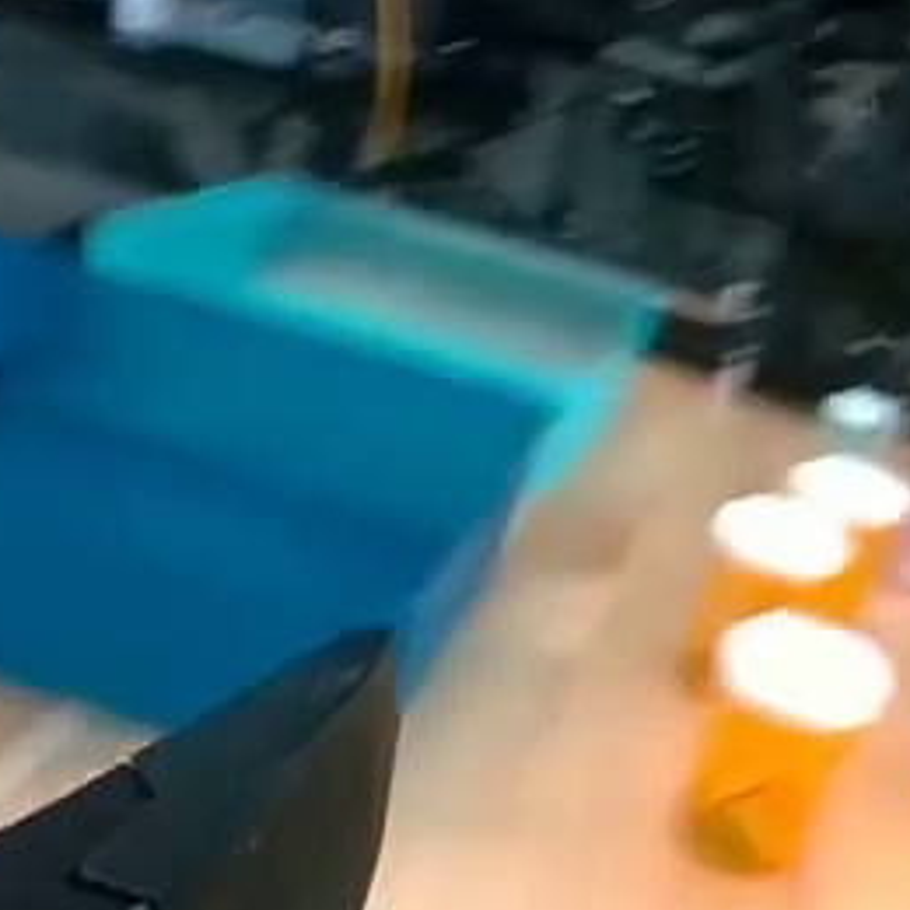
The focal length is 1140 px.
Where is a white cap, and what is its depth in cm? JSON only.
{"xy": [810, 673], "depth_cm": 32.8}
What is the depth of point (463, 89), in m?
2.587
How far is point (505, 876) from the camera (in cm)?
31.7
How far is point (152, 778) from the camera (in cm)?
7.3
